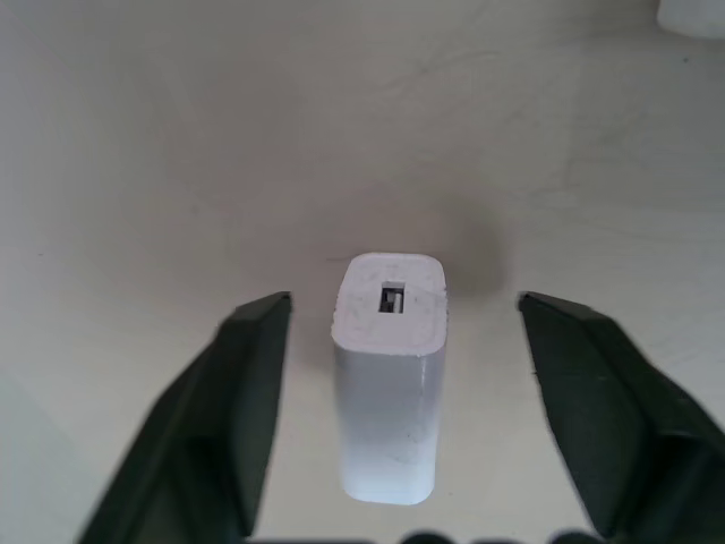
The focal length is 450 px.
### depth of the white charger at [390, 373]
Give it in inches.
3.5 inches

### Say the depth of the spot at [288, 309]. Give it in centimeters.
10.8 centimeters

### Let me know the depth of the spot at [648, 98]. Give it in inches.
3.5 inches

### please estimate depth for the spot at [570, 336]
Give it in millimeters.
82 millimeters

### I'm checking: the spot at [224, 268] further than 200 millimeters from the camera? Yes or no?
no

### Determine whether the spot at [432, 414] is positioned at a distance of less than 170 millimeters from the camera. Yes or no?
yes

